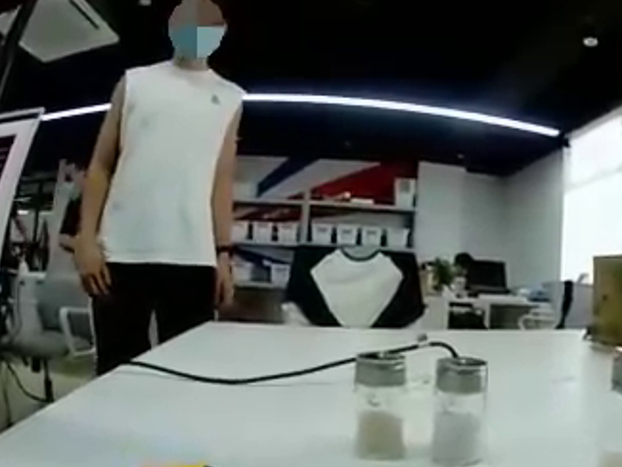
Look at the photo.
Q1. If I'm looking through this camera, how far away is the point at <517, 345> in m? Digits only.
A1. 0.88

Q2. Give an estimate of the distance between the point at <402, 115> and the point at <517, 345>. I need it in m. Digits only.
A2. 4.12

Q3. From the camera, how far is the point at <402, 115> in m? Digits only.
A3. 4.60

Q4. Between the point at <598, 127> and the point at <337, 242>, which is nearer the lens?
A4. point at <598, 127>

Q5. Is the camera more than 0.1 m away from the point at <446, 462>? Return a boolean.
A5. True

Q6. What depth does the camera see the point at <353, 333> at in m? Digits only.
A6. 1.04

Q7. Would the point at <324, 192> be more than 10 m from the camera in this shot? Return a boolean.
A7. False

